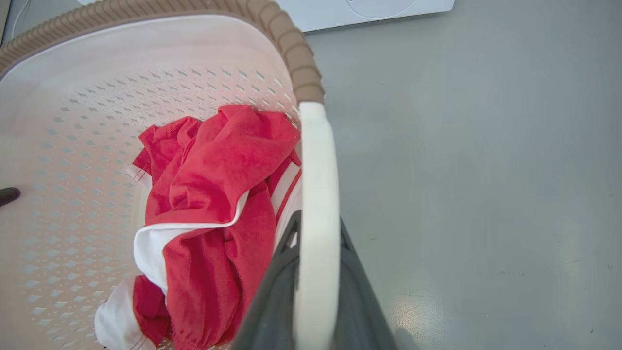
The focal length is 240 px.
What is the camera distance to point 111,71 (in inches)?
6.56

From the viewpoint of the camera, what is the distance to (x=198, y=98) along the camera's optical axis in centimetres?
18.6

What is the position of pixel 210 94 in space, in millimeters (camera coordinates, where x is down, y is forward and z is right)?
(-76, 179, -77)

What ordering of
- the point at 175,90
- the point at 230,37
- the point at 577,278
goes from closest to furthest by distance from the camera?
the point at 230,37, the point at 175,90, the point at 577,278

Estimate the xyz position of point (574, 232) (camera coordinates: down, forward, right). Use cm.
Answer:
(4.8, 28.5, 32.8)

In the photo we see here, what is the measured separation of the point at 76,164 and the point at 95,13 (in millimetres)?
164

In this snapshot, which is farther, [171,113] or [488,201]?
[488,201]

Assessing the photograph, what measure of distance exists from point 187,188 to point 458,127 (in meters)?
0.33

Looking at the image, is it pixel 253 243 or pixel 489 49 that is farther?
pixel 489 49

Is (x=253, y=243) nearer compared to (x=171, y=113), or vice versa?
(x=253, y=243)

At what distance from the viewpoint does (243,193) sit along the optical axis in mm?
138

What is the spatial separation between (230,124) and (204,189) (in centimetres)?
4.4

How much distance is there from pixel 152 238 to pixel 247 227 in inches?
2.27

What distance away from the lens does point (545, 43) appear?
12.19 inches

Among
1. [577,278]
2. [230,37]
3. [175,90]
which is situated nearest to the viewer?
[230,37]

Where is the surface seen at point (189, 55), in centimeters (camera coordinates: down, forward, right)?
(-8.9, 15.0, -7.8)

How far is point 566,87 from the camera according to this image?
297 millimetres

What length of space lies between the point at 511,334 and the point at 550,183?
0.666 ft

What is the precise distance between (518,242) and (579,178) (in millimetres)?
113

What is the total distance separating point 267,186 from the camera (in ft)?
0.53

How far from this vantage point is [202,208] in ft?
0.47

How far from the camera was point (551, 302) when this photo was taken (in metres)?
0.29

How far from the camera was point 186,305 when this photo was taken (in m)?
0.14
